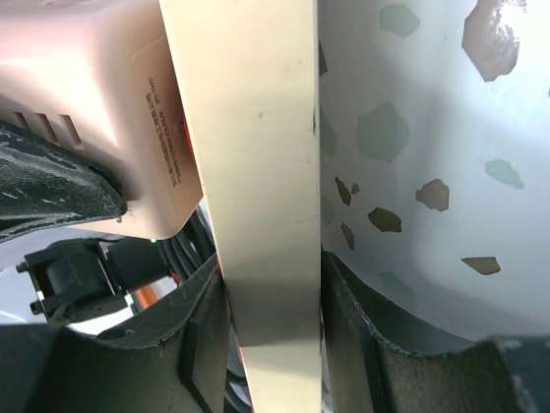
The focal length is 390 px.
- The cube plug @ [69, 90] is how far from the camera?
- 3.1 inches
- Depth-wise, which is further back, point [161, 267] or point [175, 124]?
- point [161, 267]
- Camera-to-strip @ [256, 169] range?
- 3.6 inches
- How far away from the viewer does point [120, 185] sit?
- 3.6 inches
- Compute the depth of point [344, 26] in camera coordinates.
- 3.1 inches
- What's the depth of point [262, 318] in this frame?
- 4.7 inches
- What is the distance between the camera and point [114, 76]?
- 3.1 inches
